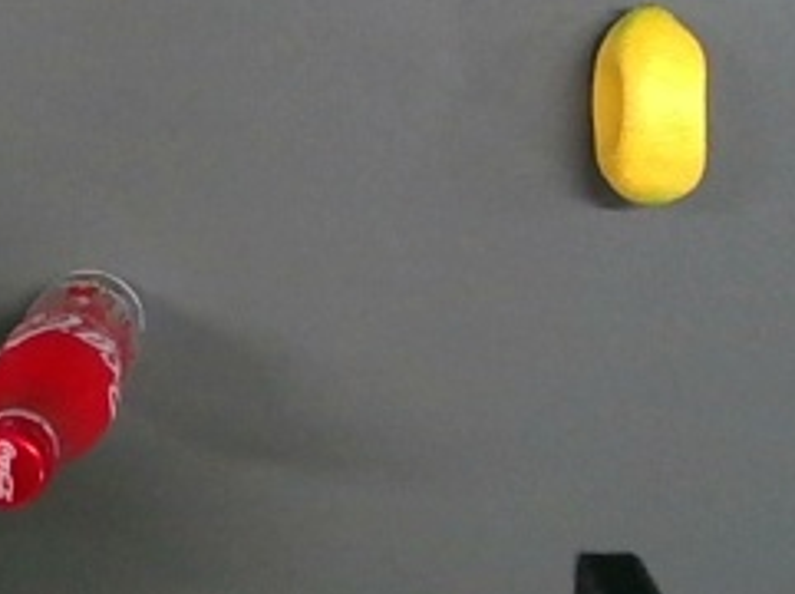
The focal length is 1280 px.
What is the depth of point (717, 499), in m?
0.609
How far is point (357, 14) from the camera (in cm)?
58.5
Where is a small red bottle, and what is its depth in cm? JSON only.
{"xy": [47, 387], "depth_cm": 45.9}
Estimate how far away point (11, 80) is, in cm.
58.9
